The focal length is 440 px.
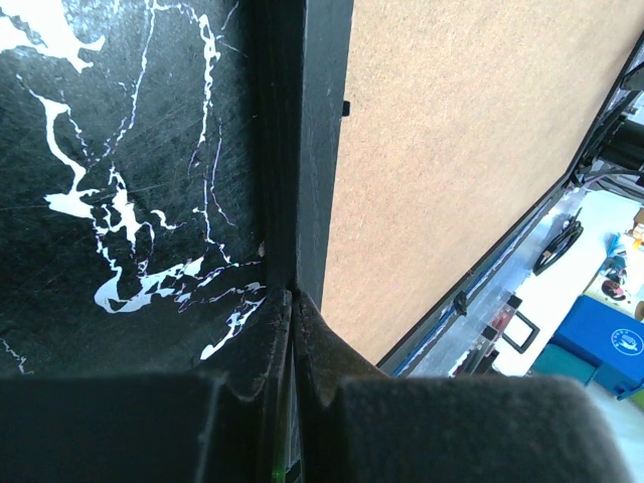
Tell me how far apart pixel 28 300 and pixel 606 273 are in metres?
3.09

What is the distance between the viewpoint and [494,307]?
2.736 ft

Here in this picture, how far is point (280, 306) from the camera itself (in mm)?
123

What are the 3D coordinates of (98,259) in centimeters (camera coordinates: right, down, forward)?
(-5.0, 0.4, 9.5)

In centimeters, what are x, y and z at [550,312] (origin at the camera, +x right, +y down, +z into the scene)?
(120.5, 37.5, 234.5)

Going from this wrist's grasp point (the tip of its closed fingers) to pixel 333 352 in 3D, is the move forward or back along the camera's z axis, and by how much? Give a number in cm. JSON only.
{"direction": "back", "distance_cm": 5.9}

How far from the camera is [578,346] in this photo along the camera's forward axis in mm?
2277

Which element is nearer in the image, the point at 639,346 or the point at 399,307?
the point at 399,307

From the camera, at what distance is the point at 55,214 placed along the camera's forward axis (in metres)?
0.08

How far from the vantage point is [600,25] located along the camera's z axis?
0.29 m

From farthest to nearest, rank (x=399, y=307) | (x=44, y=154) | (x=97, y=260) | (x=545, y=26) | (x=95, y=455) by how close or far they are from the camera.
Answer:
(x=399, y=307) > (x=545, y=26) > (x=97, y=260) > (x=44, y=154) > (x=95, y=455)

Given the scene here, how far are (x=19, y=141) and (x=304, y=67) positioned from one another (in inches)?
2.41

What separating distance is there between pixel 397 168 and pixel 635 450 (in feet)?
9.02

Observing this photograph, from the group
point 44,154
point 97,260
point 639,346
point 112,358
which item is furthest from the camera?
point 639,346

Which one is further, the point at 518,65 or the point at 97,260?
the point at 518,65

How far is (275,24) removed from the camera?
0.10m

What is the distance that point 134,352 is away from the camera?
121mm

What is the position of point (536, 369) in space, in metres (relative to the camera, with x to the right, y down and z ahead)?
(1.133, 0.678, 2.341)

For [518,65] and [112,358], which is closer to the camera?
[112,358]

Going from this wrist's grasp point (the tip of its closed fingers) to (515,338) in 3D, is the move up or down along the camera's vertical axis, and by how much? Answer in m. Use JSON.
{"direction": "down", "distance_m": 0.485}

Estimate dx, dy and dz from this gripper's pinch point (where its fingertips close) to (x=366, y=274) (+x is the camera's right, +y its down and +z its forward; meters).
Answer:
(0.032, -0.003, 0.065)

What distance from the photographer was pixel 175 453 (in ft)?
0.10

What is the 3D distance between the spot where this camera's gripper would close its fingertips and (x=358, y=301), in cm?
8.4

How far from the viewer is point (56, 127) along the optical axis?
0.07 meters

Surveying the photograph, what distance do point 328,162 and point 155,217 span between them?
2.11 inches

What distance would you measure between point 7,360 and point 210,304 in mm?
58

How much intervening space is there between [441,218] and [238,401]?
230 mm
